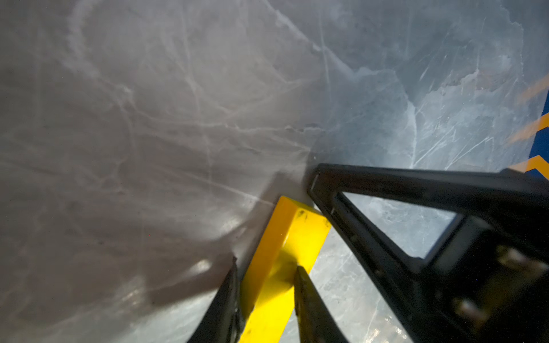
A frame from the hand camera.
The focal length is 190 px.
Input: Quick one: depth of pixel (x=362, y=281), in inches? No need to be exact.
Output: 6
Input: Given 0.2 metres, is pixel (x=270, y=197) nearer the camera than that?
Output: Yep.
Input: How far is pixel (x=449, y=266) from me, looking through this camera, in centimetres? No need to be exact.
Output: 7
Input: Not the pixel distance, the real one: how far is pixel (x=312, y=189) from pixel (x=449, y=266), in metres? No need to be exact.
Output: 0.06
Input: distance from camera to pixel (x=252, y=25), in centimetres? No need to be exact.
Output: 7
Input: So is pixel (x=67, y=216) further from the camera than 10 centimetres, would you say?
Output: Nope.
